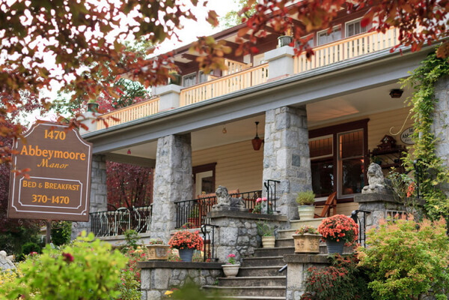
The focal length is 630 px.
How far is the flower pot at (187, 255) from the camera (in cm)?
1169.5
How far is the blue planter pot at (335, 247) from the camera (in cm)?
969.5
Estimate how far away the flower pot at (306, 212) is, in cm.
1317.2
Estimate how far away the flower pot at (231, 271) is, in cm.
1160.9
